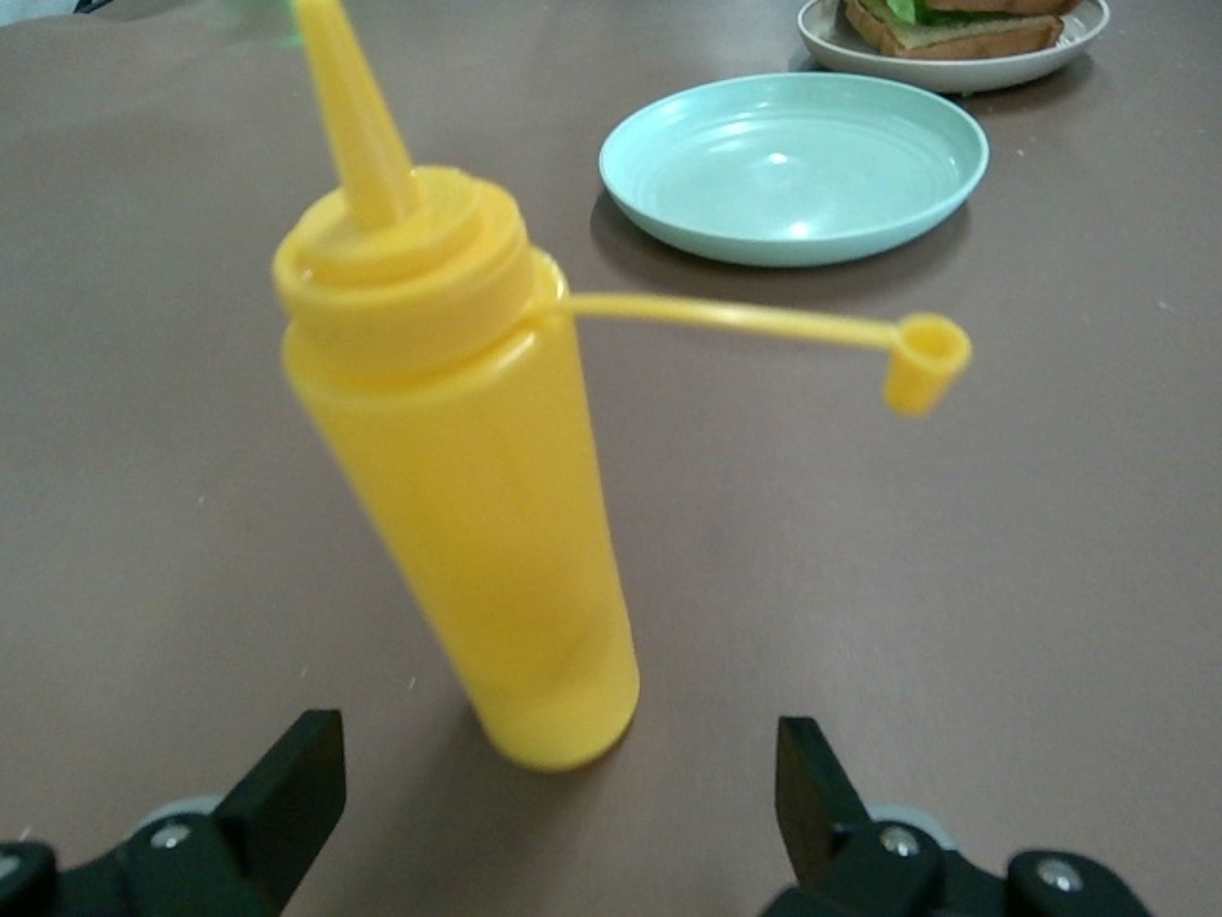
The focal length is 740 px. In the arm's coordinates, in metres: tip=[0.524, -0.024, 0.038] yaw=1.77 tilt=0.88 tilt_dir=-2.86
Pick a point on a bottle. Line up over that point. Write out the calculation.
Bottle: pixel (463, 480)
Spot straight below the gripper: (579, 762)
Gap right in the image ≈ -0.003 m
Gap up in the image ≈ 0.005 m
Image right, in the arm's axes = (cos(yaw), sin(yaw)) = (cos(1.77), sin(1.77)) = (-0.198, 0.980)
Image up, in the arm's axes = (-sin(yaw), cos(yaw)) = (-0.980, -0.198)
Move = gap right · image right + gap up · image up = -0.003 · (-0.198, 0.980) + 0.005 · (-0.980, -0.198) = (-0.004, -0.004) m
Target = tip + move = (0.524, -0.024) + (-0.004, -0.004) = (0.520, -0.028) m
Distance to move = √((-0.004)² + (-0.004)²) = 0.006 m
Lined up to begin with (within 0.02 m)? 0.006 < 0.02, so yes
